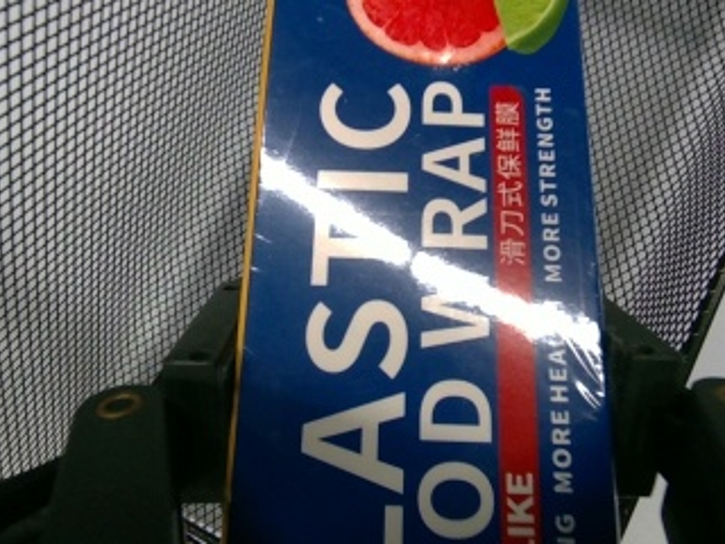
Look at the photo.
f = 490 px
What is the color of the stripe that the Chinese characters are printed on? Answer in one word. Red
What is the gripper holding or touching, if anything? A blue box of food wrap
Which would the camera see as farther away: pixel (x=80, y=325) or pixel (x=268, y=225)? pixel (x=80, y=325)
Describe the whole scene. A shiny blue box with large white lettering and pictures of cut citrus fruit sits between the dark jaws of a gripper. Bright glare runs across its glossy surface. Behind it is black mesh with a pale background showing through.
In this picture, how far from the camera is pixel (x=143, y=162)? about 22.3 centimeters
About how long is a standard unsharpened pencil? About 19 centimeters
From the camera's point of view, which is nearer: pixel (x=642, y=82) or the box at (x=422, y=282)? the box at (x=422, y=282)
